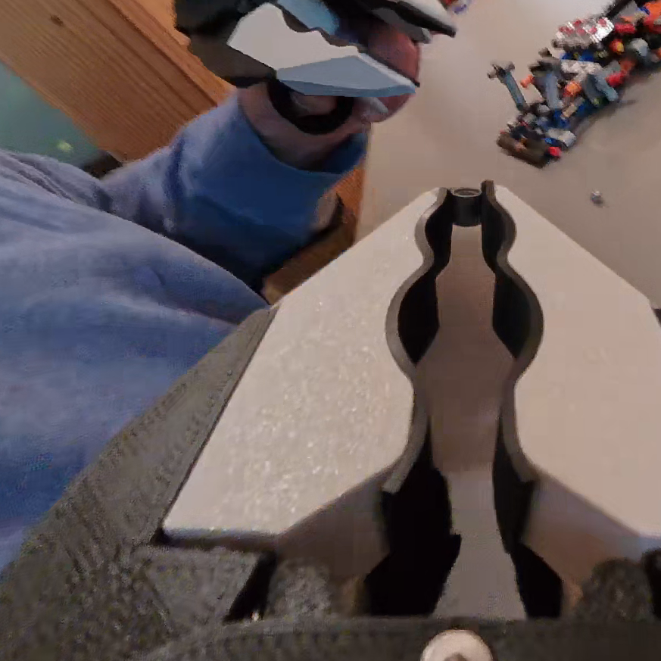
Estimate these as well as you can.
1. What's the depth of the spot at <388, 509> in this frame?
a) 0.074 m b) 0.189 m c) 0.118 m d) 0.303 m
a) 0.074 m
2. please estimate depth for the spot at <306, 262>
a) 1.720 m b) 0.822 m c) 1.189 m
b) 0.822 m
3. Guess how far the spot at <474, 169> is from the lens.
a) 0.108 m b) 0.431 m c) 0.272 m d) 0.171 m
b) 0.431 m
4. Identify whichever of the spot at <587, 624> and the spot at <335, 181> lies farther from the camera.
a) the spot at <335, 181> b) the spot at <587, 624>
a) the spot at <335, 181>
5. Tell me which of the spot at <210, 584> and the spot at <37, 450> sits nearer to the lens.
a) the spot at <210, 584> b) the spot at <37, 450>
a) the spot at <210, 584>
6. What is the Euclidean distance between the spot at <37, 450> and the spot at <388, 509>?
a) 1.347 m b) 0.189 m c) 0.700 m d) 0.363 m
b) 0.189 m
